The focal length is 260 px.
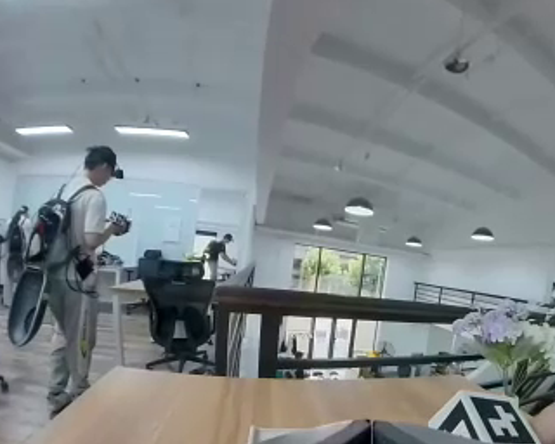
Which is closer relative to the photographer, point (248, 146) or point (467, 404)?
point (467, 404)

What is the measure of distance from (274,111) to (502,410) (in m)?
2.248

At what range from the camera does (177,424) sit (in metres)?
0.471

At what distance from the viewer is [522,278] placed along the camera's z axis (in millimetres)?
4124

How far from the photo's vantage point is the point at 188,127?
5222 millimetres

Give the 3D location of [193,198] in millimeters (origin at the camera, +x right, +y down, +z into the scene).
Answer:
(-1624, -474, 5445)

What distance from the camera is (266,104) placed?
6.644 ft

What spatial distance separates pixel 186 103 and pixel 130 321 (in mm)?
3616

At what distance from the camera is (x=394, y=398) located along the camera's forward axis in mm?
582

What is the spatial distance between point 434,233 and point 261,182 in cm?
418.3

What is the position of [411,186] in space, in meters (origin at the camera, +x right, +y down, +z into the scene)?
(2.725, -0.867, 5.117)

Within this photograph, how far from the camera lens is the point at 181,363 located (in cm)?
215.8

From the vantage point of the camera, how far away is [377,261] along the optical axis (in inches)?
228.44

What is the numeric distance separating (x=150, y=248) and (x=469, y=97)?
577.3 cm

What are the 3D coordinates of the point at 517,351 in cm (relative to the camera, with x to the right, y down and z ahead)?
(48.2, 24.8, 33.8)

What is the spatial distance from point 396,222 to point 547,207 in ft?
11.677

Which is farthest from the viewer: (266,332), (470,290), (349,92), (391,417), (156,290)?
(470,290)

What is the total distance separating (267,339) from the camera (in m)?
0.806

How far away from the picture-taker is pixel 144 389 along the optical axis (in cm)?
61.1

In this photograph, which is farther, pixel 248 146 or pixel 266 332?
pixel 248 146

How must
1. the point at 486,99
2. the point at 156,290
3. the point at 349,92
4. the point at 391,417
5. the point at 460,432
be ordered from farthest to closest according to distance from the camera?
the point at 349,92 → the point at 486,99 → the point at 156,290 → the point at 391,417 → the point at 460,432

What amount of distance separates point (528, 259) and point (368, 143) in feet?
15.025

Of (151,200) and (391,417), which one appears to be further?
(151,200)
